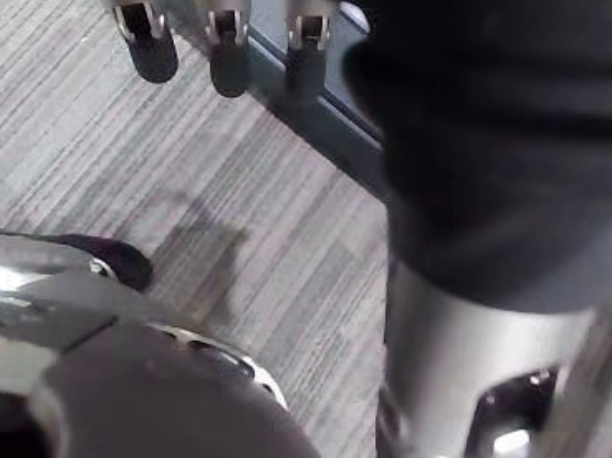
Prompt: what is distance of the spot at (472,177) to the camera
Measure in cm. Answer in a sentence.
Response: The camera sees the spot at (472,177) at a depth of 6.9 cm.

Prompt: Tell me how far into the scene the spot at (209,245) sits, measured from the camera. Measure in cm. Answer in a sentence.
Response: Measured from the camera, the spot at (209,245) is 57.8 cm away.

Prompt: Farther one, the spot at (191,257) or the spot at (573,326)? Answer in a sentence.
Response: Of the spot at (191,257) and the spot at (573,326), the more remote from the camera is the spot at (191,257).

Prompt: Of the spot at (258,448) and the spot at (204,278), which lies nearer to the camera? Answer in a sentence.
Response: From the camera's viewpoint, the closer of the spot at (258,448) and the spot at (204,278) is the spot at (258,448).

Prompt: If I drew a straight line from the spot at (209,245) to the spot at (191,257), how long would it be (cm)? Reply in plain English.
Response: Straight-line distance, the spot at (209,245) to the spot at (191,257): 2.5 cm.

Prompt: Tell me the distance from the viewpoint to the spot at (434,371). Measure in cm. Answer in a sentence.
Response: The spot at (434,371) has a depth from the camera of 9.1 cm.

